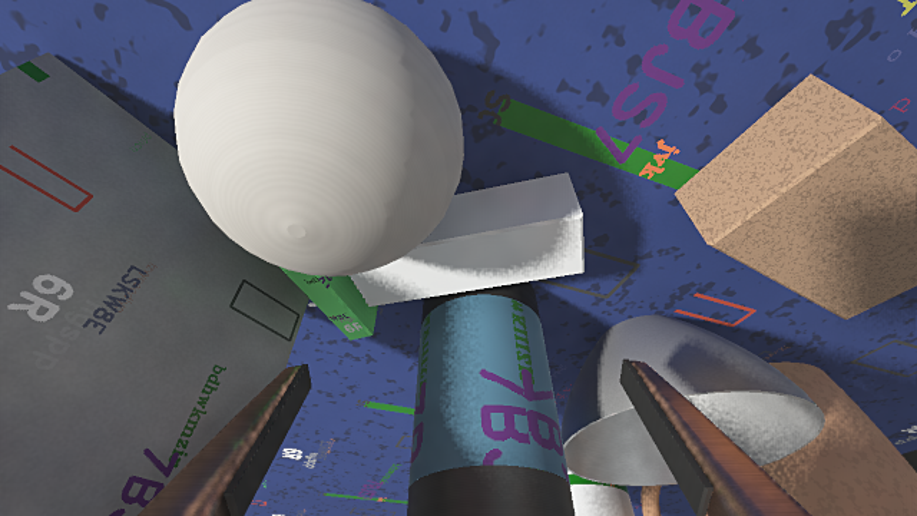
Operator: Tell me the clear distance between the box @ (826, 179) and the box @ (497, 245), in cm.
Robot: 3.3
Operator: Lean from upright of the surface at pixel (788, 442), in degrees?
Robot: 10
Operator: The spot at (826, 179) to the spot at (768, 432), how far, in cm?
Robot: 12.3
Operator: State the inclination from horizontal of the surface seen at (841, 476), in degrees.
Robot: 87
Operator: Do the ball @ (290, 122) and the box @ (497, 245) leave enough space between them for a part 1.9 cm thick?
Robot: No
